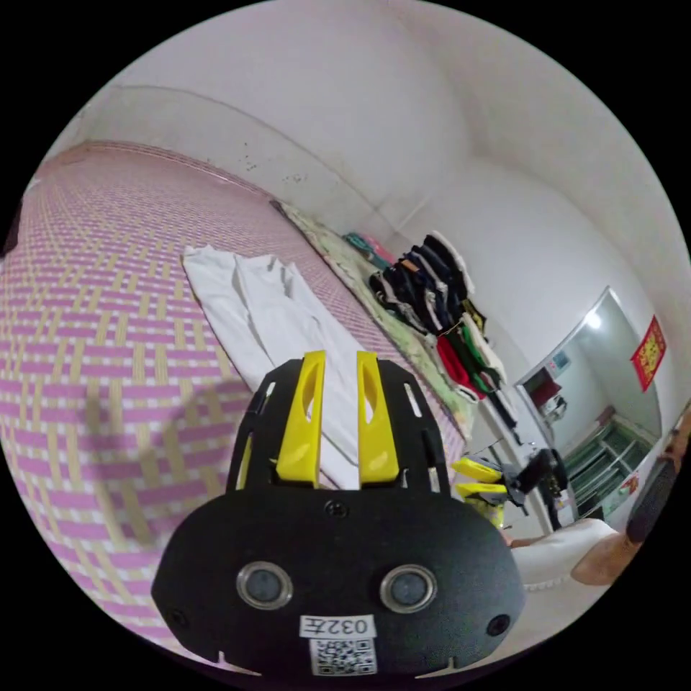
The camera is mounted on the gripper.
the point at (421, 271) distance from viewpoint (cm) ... 98
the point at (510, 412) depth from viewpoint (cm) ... 147
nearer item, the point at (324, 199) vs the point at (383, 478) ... point at (383, 478)
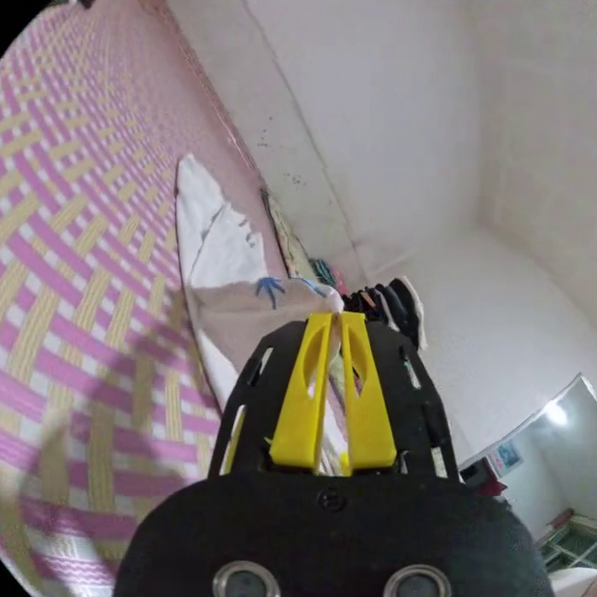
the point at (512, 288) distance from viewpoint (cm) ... 204
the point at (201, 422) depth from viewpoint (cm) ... 20
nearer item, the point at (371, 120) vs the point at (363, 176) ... point at (371, 120)
